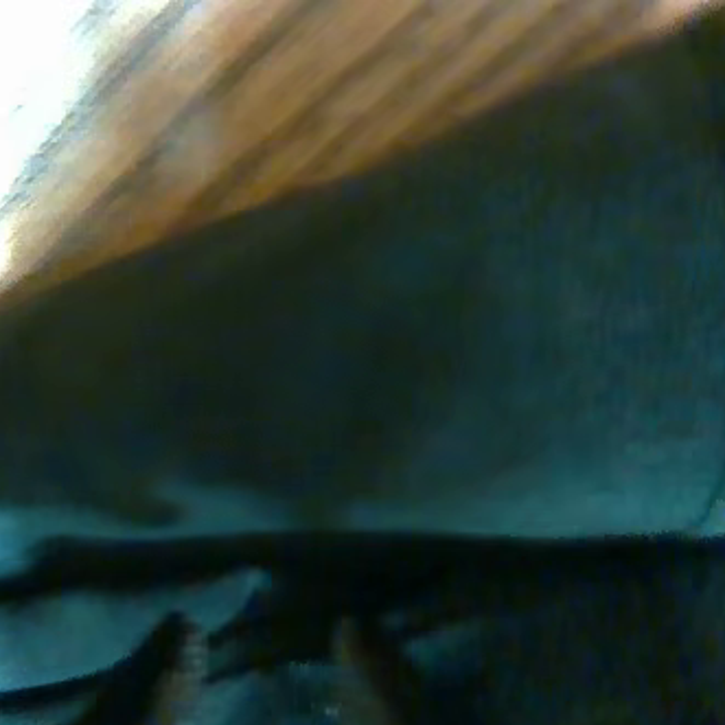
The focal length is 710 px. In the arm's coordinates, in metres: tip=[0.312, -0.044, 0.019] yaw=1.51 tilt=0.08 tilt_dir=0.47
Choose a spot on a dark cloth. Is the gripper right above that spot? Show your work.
Dark cloth: at (570, 353)
Where the gripper would land: (260, 559)
Gap right in the image: about 0.040 m
Gap up in the image: about 0.036 m
Image right, in the arm's axes = (cos(yaw), sin(yaw)) = (cos(1.51), sin(1.51)) = (0.061, 0.998)
Image up, in the arm's axes = (-sin(yaw), cos(yaw)) = (-0.998, 0.061)
Move = gap right * image right + gap up * image up = 0.040 * (0.061, 0.998) + 0.036 * (-0.998, 0.061) = (-0.033, 0.042) m
Goal = tip + move = (0.312, -0.044) + (-0.033, 0.042) = (0.279, -0.002) m
Distance to move = sqrt((-0.033)^2 + 0.042^2) = 0.053 m
Lined up (within 0.02 m)? 0.053 >= 0.02, so no
